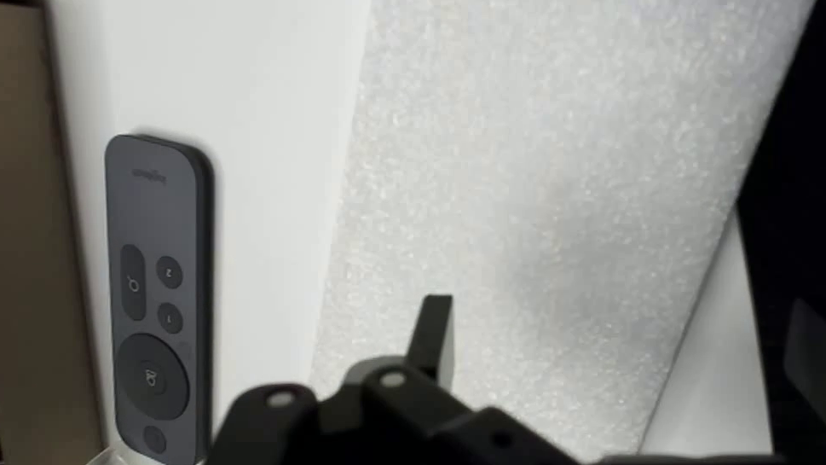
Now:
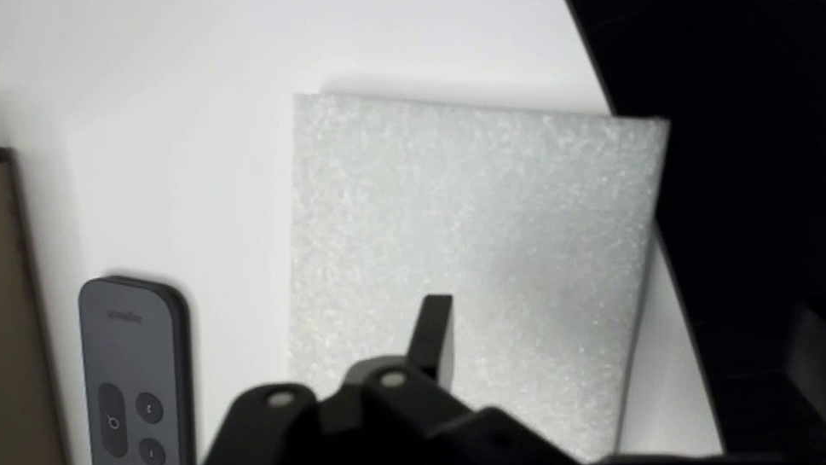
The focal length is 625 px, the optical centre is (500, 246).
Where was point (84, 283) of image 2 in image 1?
[112, 138]
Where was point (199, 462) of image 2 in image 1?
[215, 334]
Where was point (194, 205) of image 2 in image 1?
[226, 63]
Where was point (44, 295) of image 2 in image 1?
[72, 152]
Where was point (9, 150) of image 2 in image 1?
out of view
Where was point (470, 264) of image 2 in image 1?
[509, 142]
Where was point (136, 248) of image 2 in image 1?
[165, 107]
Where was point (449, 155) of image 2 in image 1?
[497, 19]
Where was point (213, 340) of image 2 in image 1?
[237, 208]
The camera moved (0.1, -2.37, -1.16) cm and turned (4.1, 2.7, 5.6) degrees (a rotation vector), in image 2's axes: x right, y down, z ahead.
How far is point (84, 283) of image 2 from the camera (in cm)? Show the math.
Match in image 1: (112, 138)
Lens distortion: small
With the camera's turn undone = (112, 138) rotated by (-4.1, -2.7, -5.6) degrees = (66, 221)
Shift in y = 221 - 283 = -62 px
Pixels from centre = 221 - 246 = -25 px
Depth = (focal length · move down - pixels from centre · move ahead) / shift = (625 · (-2.37) - (-25) · (-1.16)) / (-62) = (-1481.25 - 29) / (-62) = -1510.25 / (-62) = 24.4 cm
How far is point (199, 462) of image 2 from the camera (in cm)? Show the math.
Match in image 1: (215, 334)
Lens distortion: small
With the camera's turn undone = (215, 334) rotated by (-4.1, -2.7, -5.6) degrees = (187, 413)
Shift in y = 413 - 462 = -49 px
Pixels from centre = 413 - 246 = 167 px
Depth = (focal length · move down - pixels from centre · move ahead) / shift = (625 · (-2.37) - 167 · (-1.16)) / (-49) = (-1481.25 - (-193.72)) / (-49) = -1287.53 / (-49) = 26.3 cm
